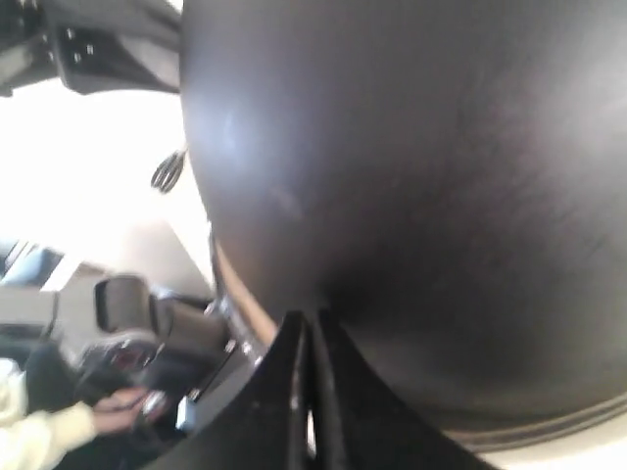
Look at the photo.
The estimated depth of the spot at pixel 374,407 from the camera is 7.6cm.
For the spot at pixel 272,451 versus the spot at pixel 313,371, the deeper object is the spot at pixel 313,371.
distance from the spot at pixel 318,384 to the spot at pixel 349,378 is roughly 1.0cm
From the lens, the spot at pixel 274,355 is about 9.4cm away.
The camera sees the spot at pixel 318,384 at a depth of 9.3cm.
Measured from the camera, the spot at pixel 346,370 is 8.8cm away.
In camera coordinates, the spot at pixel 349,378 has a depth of 8.5cm.
